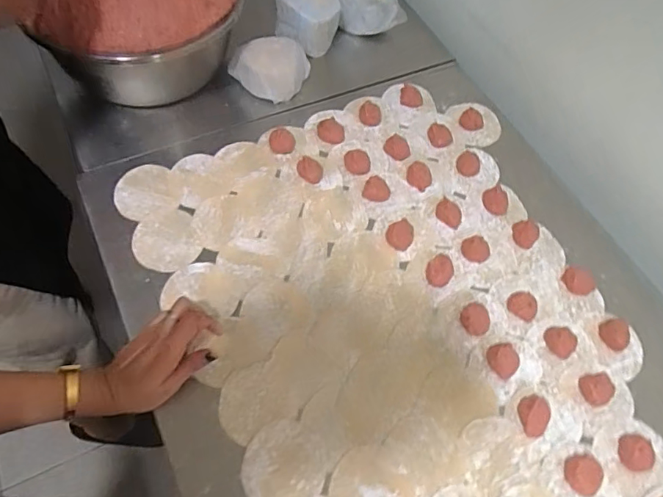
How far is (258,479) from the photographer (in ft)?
1.595

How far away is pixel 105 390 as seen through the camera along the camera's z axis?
0.480 metres

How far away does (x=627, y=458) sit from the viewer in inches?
20.49

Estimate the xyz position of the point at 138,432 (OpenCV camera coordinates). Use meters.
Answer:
(-0.459, 0.436, 1.193)

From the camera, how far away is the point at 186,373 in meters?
0.502

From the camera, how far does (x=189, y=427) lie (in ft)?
1.657

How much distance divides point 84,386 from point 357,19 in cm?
62.6

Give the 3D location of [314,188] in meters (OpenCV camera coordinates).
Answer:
(-0.022, -0.079, 0.658)

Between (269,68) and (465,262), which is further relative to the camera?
(269,68)

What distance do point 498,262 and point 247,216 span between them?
317mm

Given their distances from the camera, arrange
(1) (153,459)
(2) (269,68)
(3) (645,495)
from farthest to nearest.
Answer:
(1) (153,459)
(2) (269,68)
(3) (645,495)

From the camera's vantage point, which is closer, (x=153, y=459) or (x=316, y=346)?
(x=316, y=346)

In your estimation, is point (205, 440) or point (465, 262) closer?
point (205, 440)

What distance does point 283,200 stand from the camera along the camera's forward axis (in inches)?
25.30

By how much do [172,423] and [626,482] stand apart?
0.461 metres

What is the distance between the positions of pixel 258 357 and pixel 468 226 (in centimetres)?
31.5

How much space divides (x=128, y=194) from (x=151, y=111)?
14.9cm

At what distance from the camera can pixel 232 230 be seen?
61.4 cm

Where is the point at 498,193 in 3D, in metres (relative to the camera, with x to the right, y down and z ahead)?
(0.221, -0.073, 0.671)

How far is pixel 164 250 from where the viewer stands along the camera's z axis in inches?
23.37

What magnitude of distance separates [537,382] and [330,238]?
0.941 ft

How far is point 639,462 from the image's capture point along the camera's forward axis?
1.692 feet

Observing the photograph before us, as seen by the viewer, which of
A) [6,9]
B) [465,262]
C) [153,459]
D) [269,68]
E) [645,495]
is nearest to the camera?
[6,9]
